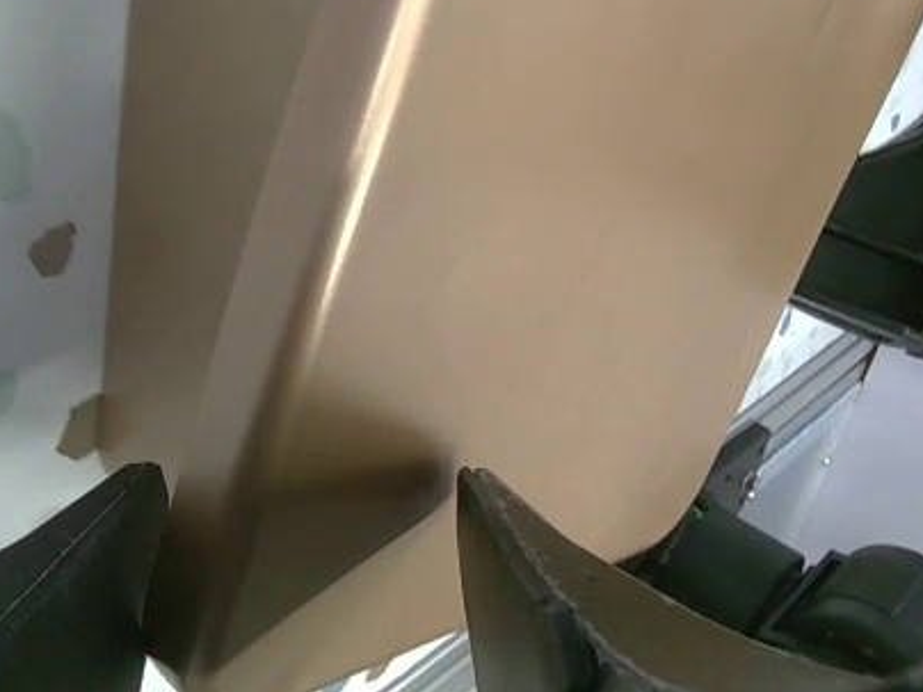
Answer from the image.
Still short of the tan box at (613, 21) after the jaws advance 0.02 meters straight ahead?
(A) No
(B) Yes
(B) Yes
